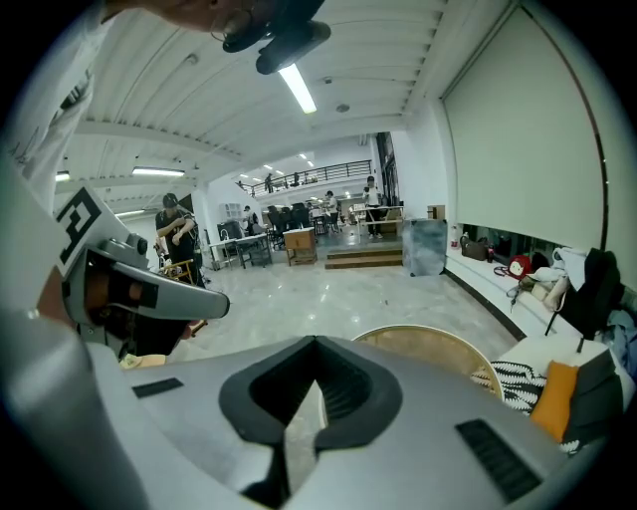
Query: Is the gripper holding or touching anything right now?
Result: No, the gripper doesn't appear to be holding or touching anything.
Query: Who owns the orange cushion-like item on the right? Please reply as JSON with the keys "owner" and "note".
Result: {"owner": null, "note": "The photo can't show who owns it."}
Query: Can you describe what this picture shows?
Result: A fisheye view past a grey gripper with black fingertips shows a bright white room with a shiny floor, desks and several people in the background, and clothes and bags piled along the right side.
Query: Estimate depth: the table at (438, 350). (Unit: feet)
Result: 1.6ft
Query: Work out whether the point at (207, 333) or the point at (268, 198) is the more distant one.
Result: The point at (268, 198)
